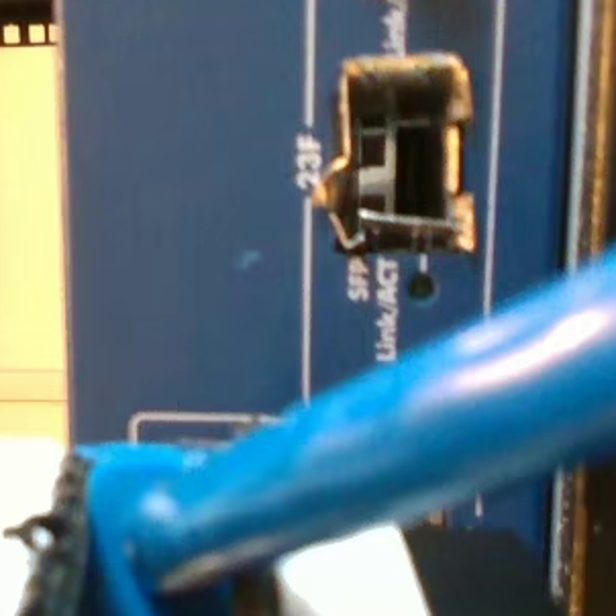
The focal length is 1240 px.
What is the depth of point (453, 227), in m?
0.106
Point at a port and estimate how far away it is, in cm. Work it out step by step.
Position in the image: (392, 192)
Edges: (394, 58), (394, 249)
Span in the image = 249 - 58 = 191 px
Real span: about 1.6 cm
Depth = focal length * real span / span in the image = 1240 * 1.6 / 191 = 10.4 cm
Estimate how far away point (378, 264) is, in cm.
10.8
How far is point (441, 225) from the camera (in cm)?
10.6
